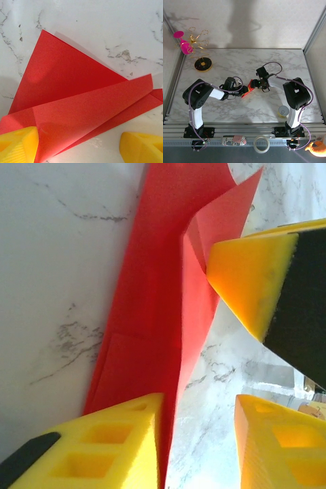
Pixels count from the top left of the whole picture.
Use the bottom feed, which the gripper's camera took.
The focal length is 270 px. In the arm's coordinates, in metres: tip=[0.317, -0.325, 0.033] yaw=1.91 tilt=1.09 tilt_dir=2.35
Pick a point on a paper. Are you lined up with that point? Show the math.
Paper: pixel (159, 299)
Where the gripper would land if lowered vertically: (176, 401)
Error right in the picture ≈ 0.000 m
Error up in the picture ≈ 0.038 m
Picture right, in the arm's axes = (cos(yaw), sin(yaw)) = (cos(1.91), sin(1.91)) = (-0.333, 0.943)
Picture up, in the arm's axes = (-sin(yaw), cos(yaw)) = (-0.943, -0.333)
Move = error right × picture right + error up × picture up = 0.000 × (-0.333, 0.943) + 0.038 × (-0.943, -0.333) = (-0.036, -0.013) m
Target = tip + move = (0.317, -0.325) + (-0.036, -0.013) = (0.281, -0.338) m
Length of the move = √((-0.036)² + (-0.013)²) = 0.038 m
Lined up (within 0.02 m)? 0.038 ≥ 0.02, so no
